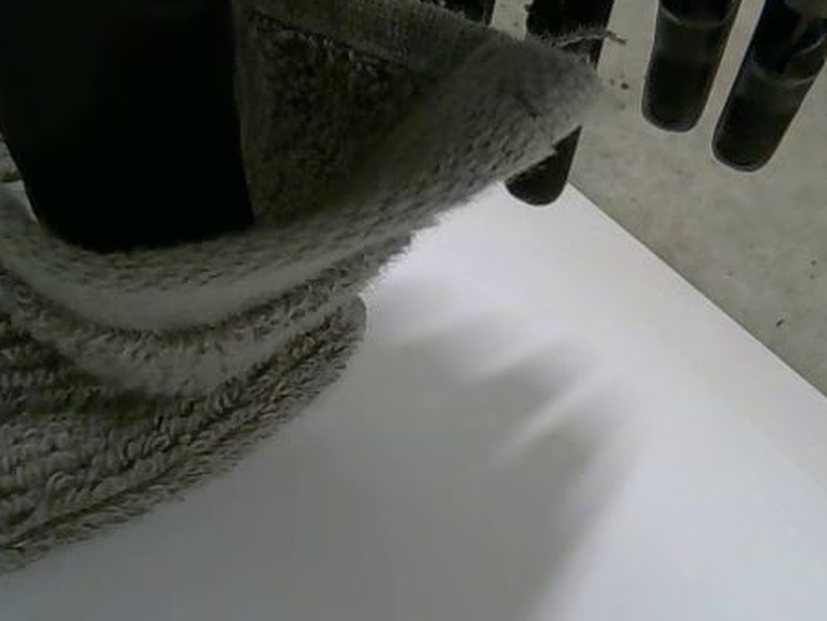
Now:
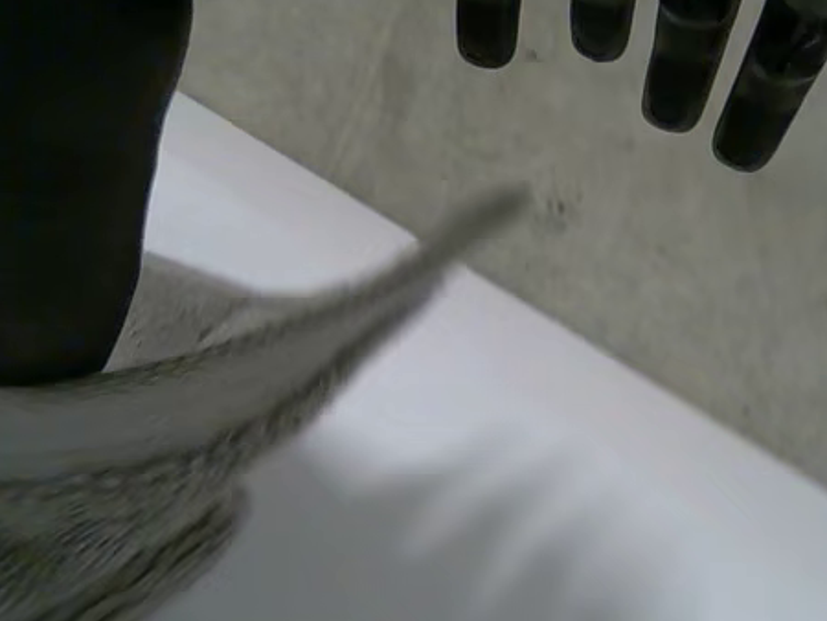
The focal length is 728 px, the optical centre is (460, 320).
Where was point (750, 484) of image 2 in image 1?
[775, 396]
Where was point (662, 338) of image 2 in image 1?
[706, 239]
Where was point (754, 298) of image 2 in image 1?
[812, 211]
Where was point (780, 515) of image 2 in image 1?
[801, 430]
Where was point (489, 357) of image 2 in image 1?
[534, 233]
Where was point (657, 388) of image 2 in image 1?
[692, 289]
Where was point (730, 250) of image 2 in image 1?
[797, 157]
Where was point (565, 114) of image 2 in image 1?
out of view
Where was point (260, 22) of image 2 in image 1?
out of view
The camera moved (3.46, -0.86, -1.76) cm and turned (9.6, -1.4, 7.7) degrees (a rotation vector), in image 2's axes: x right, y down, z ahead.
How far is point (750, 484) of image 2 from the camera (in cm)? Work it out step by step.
Same point in image 1: (775, 396)
Lens distortion: small
With the camera's turn undone = (775, 396) rotated by (-9.6, 1.4, -7.7) degrees = (821, 477)
Shift in x = 821 − 750 = 71 px
Pixels from centre = 821 − 460 = 361 px
Depth = (focal length × move right − pixels from centre × move ahead) ÷ shift = (728 × 3.46 − 361 × (-1.76)) ÷ 71 = (2518.88 − (-635.36)) ÷ 71 = 3154.24 ÷ 71 = 44.4 cm
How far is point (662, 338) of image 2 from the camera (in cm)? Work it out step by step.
Same point in image 1: (706, 239)
Lens distortion: small
With the camera's turn undone = (706, 239) rotated by (-9.6, 1.4, -7.7) degrees = (719, 327)
Shift in x = 719 − 662 = 57 px
Pixels from centre = 719 − 460 = 259 px
Depth = (focal length × move right − pixels from centre × move ahead) ÷ shift = (728 × 3.46 − 259 × (-1.76)) ÷ 57 = (2518.88 − (-455.84)) ÷ 57 = 2974.72 ÷ 57 = 52.2 cm
